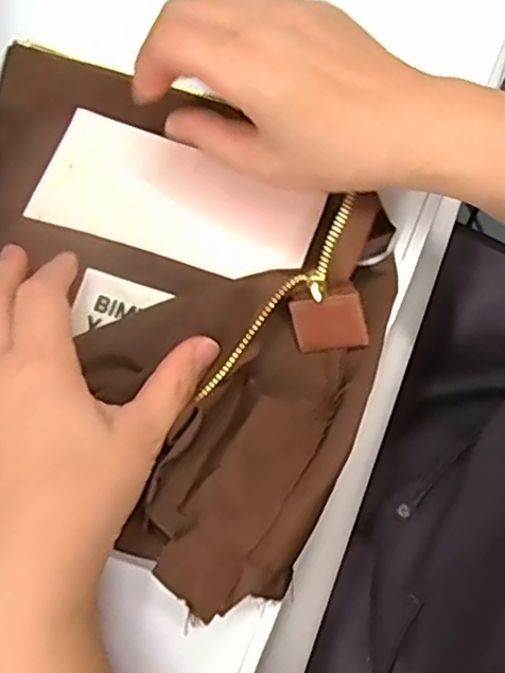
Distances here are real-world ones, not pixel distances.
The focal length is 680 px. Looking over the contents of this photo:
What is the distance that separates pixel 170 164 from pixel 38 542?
19.1 centimetres

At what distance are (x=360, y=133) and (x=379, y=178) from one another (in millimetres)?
24

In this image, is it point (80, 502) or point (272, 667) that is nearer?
point (80, 502)

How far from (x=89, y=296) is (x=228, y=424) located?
101mm

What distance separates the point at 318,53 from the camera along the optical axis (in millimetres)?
272

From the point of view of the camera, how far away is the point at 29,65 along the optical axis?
1.197ft

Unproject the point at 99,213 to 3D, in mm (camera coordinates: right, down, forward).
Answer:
(-80, -65, 363)

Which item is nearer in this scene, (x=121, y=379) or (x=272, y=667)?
(x=121, y=379)

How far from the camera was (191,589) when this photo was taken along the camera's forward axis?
0.935 ft

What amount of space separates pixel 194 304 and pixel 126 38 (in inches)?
8.79

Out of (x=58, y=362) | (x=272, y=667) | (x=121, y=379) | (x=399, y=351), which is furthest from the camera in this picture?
(x=399, y=351)

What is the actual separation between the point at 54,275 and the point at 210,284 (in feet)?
0.242

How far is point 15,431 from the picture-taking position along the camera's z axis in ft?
0.906

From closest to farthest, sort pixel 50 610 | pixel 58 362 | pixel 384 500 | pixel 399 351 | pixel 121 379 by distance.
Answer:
pixel 50 610
pixel 58 362
pixel 121 379
pixel 399 351
pixel 384 500

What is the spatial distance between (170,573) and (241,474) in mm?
46

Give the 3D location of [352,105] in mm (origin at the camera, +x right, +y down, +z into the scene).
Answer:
(41, -96, 271)

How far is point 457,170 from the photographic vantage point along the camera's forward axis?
0.280m

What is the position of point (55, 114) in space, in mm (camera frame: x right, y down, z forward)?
(-107, -122, 372)

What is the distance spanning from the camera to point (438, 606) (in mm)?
343

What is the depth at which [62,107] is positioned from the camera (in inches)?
14.65

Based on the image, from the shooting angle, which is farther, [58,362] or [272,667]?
[272,667]

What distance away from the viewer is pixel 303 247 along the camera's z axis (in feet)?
1.134

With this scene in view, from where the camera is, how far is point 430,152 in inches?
10.91
